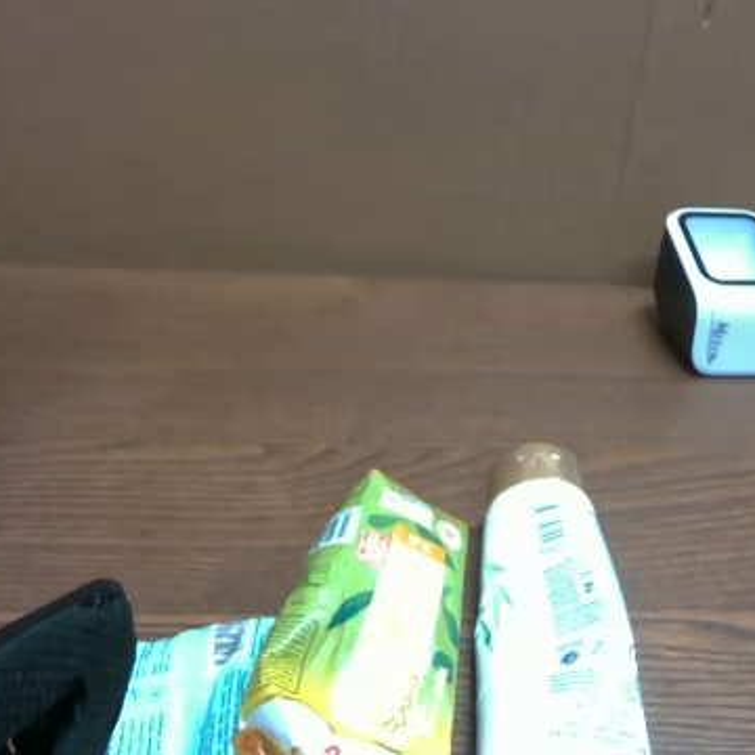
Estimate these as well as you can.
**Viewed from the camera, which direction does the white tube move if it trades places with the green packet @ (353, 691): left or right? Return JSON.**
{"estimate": "left"}

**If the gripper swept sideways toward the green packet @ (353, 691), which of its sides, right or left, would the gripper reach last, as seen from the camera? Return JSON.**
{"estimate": "left"}

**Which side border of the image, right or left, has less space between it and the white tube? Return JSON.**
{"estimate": "right"}

